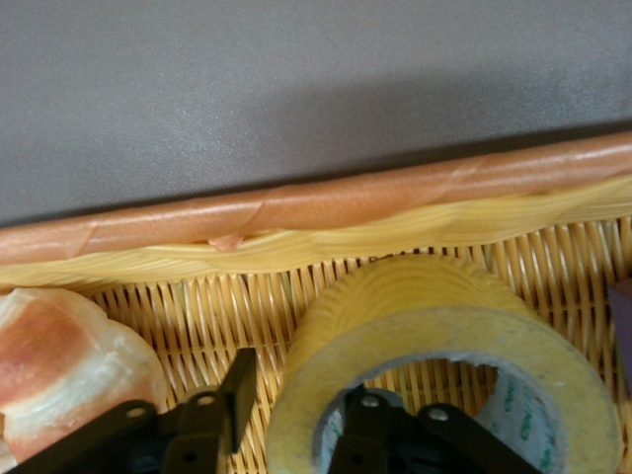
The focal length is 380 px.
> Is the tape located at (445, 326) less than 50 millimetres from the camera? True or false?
False.
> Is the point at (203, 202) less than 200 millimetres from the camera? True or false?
True.
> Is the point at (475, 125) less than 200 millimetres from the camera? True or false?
True.
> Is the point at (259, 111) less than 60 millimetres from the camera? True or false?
False.
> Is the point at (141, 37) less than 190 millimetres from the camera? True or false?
True.
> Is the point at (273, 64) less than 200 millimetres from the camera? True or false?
True.
